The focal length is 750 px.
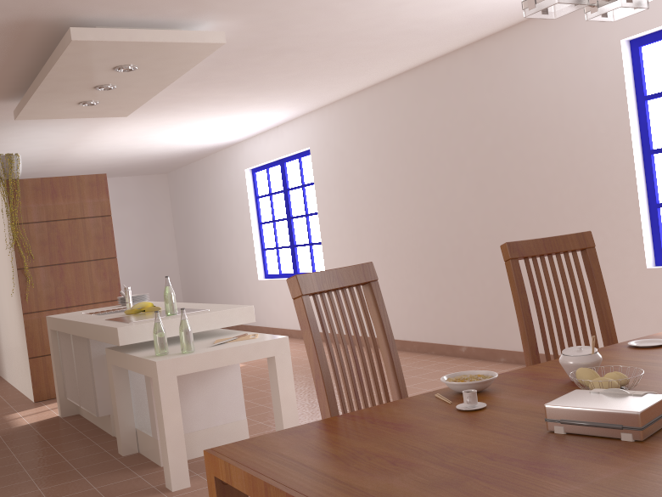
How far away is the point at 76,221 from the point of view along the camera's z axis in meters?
6.88

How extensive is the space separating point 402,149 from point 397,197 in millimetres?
442

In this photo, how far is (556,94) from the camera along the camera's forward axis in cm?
525

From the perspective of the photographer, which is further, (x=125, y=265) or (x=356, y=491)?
(x=125, y=265)

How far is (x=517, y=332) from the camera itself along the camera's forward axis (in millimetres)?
5825

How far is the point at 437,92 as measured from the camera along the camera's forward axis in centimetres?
630

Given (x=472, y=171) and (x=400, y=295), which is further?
(x=400, y=295)

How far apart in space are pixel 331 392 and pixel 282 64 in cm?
425

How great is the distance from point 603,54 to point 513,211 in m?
1.32

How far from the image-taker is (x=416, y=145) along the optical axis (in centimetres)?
662

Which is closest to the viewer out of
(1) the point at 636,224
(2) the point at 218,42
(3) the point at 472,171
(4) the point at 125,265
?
(2) the point at 218,42

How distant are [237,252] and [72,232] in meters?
3.50

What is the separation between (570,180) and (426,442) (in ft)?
13.6

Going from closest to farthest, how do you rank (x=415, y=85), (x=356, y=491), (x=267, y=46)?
(x=356, y=491)
(x=267, y=46)
(x=415, y=85)

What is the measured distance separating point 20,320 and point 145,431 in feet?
10.00

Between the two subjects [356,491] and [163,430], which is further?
[163,430]

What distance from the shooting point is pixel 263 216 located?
32.1ft

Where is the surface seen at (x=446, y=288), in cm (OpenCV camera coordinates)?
(99, 34, 648)

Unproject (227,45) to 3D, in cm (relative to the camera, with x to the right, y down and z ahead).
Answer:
(-69, -135, 501)

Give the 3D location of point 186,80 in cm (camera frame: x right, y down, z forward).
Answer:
(-113, -131, 585)

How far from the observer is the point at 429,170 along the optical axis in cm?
651

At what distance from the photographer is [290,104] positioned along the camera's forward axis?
7.45 meters

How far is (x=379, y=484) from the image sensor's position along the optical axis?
1.22 metres
